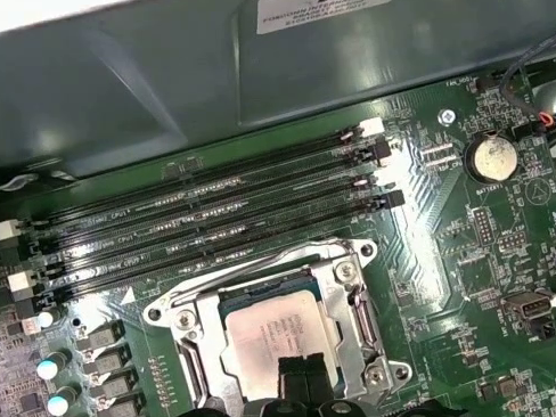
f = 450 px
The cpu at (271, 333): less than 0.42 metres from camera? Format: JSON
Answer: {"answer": true}
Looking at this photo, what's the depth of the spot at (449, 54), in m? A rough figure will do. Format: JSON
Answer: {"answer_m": 0.16}
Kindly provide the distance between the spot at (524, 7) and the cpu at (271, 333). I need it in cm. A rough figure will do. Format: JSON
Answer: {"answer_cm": 14}
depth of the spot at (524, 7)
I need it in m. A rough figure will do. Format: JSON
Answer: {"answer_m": 0.13}
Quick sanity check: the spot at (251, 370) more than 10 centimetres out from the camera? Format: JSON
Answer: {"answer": true}
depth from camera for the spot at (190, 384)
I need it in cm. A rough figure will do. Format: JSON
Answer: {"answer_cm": 19}
